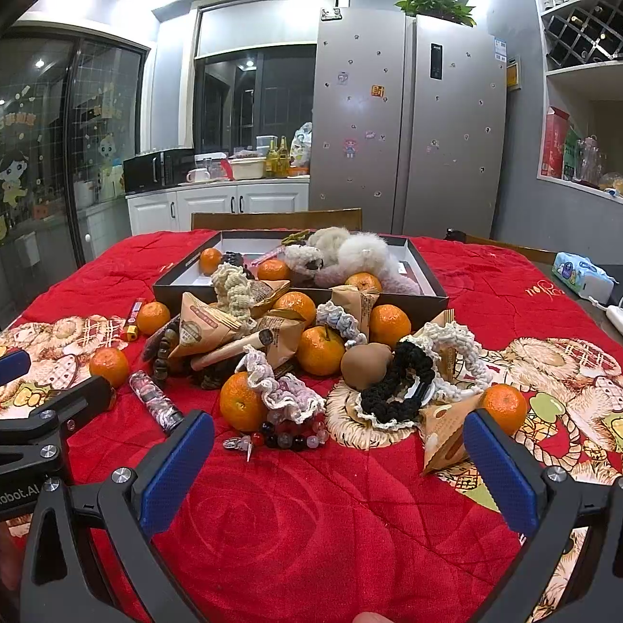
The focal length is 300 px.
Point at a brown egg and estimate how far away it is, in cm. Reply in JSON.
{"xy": [364, 364], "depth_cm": 21.4}
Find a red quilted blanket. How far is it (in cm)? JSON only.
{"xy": [332, 533], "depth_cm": 12.5}
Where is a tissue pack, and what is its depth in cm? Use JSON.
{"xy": [588, 280], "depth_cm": 42.4}
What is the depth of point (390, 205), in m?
1.25
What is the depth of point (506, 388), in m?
0.18
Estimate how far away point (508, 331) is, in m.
0.30
